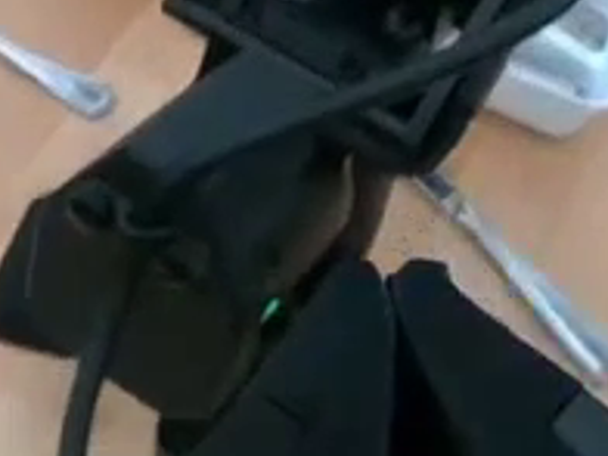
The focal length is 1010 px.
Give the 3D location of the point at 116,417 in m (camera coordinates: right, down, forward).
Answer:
(-0.079, 0.079, 0.428)

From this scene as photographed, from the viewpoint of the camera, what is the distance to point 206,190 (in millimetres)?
237

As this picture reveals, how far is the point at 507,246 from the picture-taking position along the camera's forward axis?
1.612 feet

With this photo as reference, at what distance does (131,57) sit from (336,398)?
46.0 cm

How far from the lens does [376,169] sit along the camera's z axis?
26.9 cm

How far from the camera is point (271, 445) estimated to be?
0.07 m

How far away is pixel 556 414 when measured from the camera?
0.07 metres

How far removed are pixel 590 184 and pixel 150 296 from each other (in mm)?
328

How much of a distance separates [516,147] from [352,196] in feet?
0.88

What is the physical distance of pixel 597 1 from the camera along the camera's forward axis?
559 mm

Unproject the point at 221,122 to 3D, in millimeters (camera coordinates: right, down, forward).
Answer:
(-20, -25, 240)

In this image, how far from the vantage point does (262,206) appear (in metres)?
0.25

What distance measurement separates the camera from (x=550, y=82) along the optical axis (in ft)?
1.76

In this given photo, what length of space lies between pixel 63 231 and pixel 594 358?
0.30m

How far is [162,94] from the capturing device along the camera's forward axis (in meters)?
0.51

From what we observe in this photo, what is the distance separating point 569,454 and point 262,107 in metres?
0.18

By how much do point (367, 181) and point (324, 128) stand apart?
0.093 ft

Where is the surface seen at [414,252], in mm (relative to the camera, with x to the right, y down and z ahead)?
(52, 11, 484)
